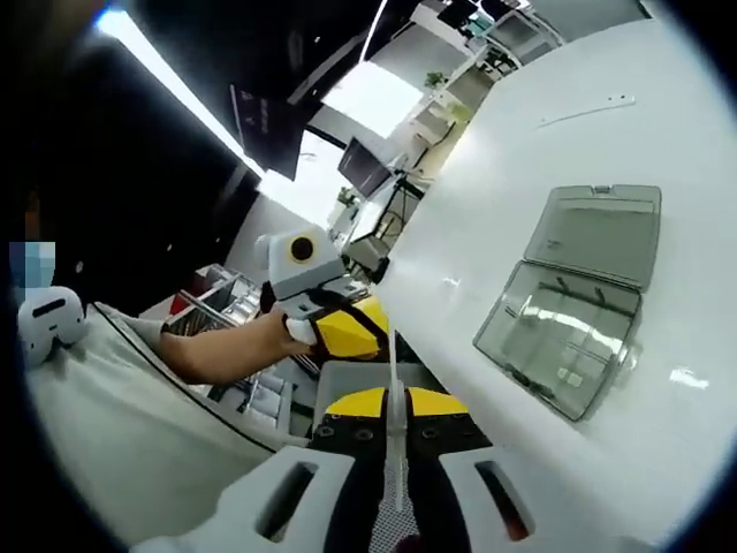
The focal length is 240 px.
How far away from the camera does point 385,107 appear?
3976mm

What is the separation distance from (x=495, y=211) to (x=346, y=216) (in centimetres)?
244.3

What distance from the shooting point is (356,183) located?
3.590 ft

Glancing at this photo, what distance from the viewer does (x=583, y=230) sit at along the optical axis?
21.1 centimetres

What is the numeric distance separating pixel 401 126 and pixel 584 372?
5094mm

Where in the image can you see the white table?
(645, 449)

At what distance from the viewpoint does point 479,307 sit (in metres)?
0.350

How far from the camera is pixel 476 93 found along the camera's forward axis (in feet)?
9.354

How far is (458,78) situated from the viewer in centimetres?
274.4

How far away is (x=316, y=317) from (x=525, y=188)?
0.414 meters

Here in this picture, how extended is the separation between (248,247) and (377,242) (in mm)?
3147

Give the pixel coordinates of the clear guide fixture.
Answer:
[565, 334]

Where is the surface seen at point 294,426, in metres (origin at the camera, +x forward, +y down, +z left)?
(1.378, 1.020, 0.654)

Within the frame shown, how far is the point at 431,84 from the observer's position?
10.712 ft

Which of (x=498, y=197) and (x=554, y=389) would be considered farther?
(x=498, y=197)

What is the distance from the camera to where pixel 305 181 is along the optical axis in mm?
3868

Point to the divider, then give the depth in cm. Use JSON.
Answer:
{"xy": [394, 404], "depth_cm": 10.4}

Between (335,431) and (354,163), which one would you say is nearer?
(335,431)

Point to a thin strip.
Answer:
(586,111)

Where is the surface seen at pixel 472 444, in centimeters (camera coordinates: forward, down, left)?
(6.1, 5.2, -2.7)

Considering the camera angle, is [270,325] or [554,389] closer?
[554,389]
